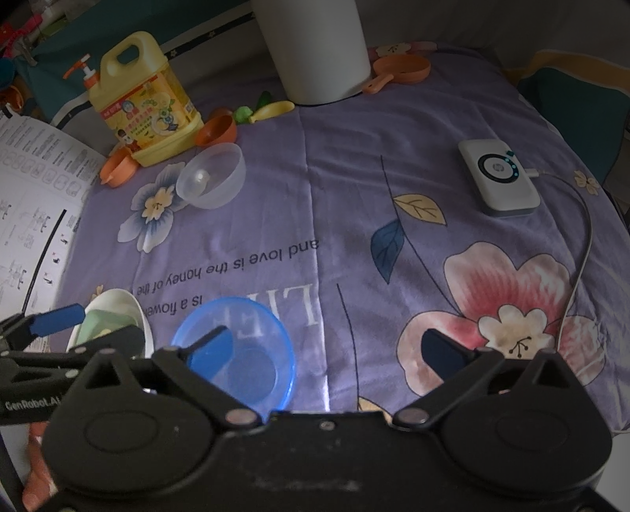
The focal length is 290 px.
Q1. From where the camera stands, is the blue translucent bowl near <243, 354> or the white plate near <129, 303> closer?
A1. The blue translucent bowl.

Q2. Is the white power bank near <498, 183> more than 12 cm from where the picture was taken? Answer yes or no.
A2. Yes.

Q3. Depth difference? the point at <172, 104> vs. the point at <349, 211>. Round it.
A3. 8 cm.

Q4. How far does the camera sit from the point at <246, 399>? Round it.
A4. 21 cm.

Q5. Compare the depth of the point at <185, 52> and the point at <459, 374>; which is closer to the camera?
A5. The point at <459, 374>.

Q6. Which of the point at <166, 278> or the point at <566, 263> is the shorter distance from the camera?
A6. The point at <566, 263>.

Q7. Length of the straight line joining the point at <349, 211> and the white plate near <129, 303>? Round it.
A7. 26 cm.

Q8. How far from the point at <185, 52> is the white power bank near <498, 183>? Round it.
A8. 59 cm.

